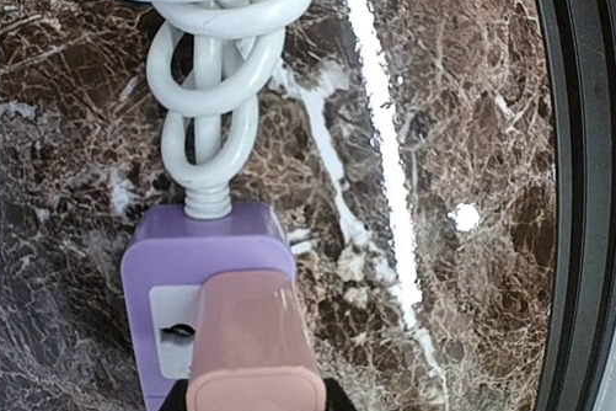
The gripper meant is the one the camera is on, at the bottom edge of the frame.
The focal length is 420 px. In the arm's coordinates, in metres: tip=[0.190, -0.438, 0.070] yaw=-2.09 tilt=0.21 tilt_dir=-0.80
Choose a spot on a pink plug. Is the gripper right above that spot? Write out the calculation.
Pink plug: pixel (257, 395)
Where the gripper would land: (261, 398)
Offset right in the picture ≈ -0.001 m
Offset up in the picture ≈ 0.016 m
Picture right, in the arm's axes = (cos(yaw), sin(yaw)) = (cos(-2.09), sin(-2.09)) = (-0.496, -0.868)
Picture up, in the arm's axes = (-sin(yaw), cos(yaw)) = (0.868, -0.496)
Move = offset right × picture right + offset up × picture up = -0.001 × (-0.496, -0.868) + 0.016 × (0.868, -0.496) = (0.014, -0.007) m
New position = tip + move = (0.190, -0.438) + (0.014, -0.007) = (0.204, -0.445) m
Distance to move = √(0.014² + (-0.007)²) = 0.016 m
Lined up (within 0.02 m)? 0.016 < 0.02, so yes
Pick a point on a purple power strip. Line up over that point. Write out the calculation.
Purple power strip: pixel (176, 252)
Where the gripper would land: (261, 398)
Offset right in the picture ≈ -0.021 m
Offset up in the picture ≈ 0.028 m
Picture right, in the arm's axes = (cos(yaw), sin(yaw)) = (cos(-2.09), sin(-2.09)) = (-0.496, -0.868)
Picture up, in the arm's axes = (-sin(yaw), cos(yaw)) = (0.868, -0.496)
Move = offset right × picture right + offset up × picture up = -0.021 × (-0.496, -0.868) + 0.028 × (0.868, -0.496) = (0.035, 0.004) m
New position = tip + move = (0.190, -0.438) + (0.035, 0.004) = (0.225, -0.434) m
Distance to move = √(0.035² + 0.004²) = 0.035 m
Lined up before the move (within 0.02 m)? 0.035 ≥ 0.02, so no
